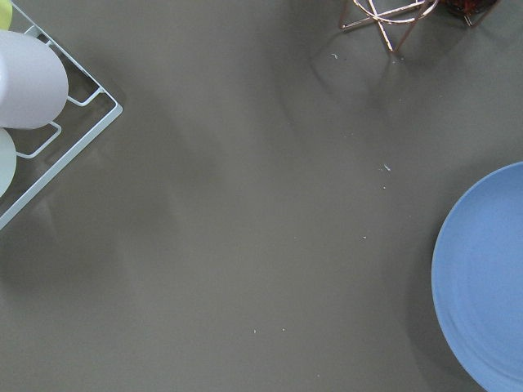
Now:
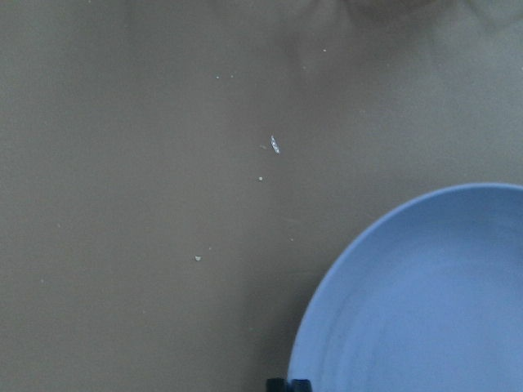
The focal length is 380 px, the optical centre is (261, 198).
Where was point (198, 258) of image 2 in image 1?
[364, 237]
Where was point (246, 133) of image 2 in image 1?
[369, 164]
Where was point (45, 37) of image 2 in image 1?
[251, 143]
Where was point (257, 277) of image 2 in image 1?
[396, 240]
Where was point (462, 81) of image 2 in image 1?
[490, 90]
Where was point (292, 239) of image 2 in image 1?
[409, 216]
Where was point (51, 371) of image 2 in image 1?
[314, 304]
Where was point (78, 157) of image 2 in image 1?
[290, 202]
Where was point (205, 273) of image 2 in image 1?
[370, 244]
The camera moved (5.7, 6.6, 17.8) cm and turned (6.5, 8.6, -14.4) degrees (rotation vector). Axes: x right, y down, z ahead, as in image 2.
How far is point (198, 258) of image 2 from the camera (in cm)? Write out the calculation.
Match in image 1: (364, 237)
Lens distortion: small
With the camera's turn undone = (364, 237) rotated by (-6.5, -8.6, 14.4) degrees = (289, 297)
Parallax in x = 289 - 198 = 91 px
Pixels from centre = 289 - 261 = 28 px
Depth = (focal length * move right - pixels from centre * move ahead) / parallax = (380 * 5.7 - 28 * 17.8) / 91 = (2166 - 498.4) / 91 = 1667.6 / 91 = 18.3 cm
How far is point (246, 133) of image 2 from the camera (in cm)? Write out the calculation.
Match in image 1: (369, 164)
Lens distortion: small
With the camera's turn undone = (369, 164) rotated by (-6.5, -8.6, 14.4) degrees = (309, 227)
Parallax in y = 227 - 133 = 94 px
Pixels from centre = 227 - 198 = 29 px
Depth = (focal length * move down - pixels from centre * move ahead) / parallax = (380 * 6.6 - 29 * 17.8) / 94 = (2508 - 516.2) / 94 = 1991.8 / 94 = 21.2 cm
